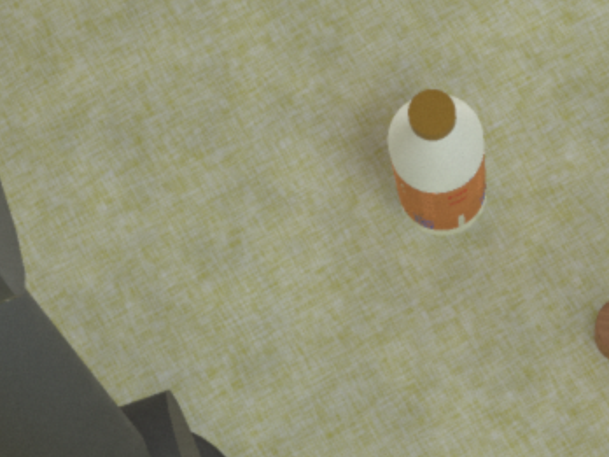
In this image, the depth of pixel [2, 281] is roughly 0.8 m.
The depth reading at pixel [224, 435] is 1.4 m.
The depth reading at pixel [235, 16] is 1.5 m.
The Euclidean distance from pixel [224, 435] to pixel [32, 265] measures 0.2 m.
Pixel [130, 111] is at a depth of 1.5 m.
